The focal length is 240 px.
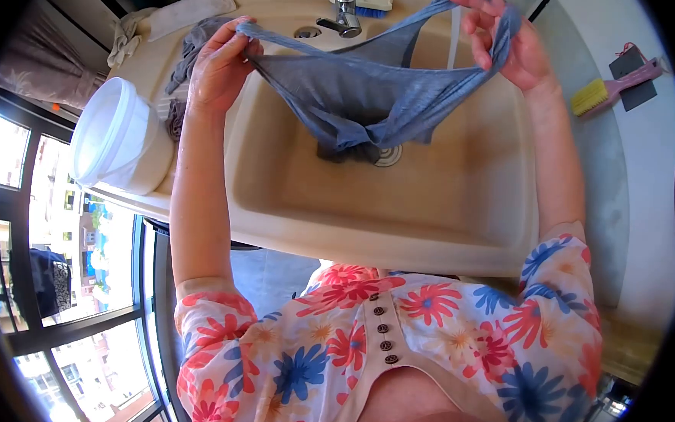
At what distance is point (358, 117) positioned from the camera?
0.463m

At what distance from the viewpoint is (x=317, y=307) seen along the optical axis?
28.8cm

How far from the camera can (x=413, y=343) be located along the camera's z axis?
0.182 meters

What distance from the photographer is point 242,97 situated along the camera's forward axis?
15.30 inches

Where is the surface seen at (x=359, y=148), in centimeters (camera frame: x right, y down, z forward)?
(5.7, -16.4, 60.7)

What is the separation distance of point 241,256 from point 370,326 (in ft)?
3.706

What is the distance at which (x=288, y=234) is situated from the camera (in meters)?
0.371

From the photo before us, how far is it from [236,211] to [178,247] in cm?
17.2

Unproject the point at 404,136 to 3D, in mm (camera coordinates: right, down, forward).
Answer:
(108, -119, 353)

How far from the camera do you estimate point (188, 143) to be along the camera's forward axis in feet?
0.693

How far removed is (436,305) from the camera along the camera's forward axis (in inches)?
8.60

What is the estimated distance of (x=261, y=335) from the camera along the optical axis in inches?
7.79

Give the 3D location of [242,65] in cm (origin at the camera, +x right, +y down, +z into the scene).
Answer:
(-12.2, -18.6, 24.3)

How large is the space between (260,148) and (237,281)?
39.85 inches

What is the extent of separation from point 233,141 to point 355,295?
0.332 meters

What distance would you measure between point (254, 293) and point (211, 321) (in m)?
1.186

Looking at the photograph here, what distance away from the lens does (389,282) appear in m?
0.319

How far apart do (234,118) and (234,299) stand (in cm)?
32.3
